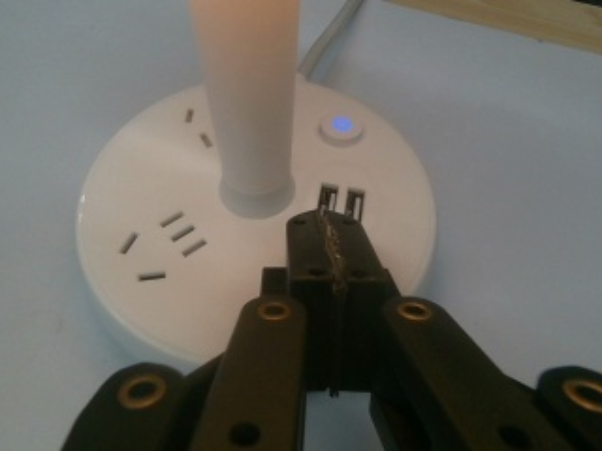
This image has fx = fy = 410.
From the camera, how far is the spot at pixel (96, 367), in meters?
0.127 m
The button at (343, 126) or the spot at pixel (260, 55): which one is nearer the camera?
The spot at pixel (260, 55)
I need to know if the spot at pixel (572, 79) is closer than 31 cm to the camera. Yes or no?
Yes
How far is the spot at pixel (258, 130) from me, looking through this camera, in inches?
4.0 in
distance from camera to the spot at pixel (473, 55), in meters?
0.231 m
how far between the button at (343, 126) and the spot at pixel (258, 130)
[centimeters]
5.5 cm
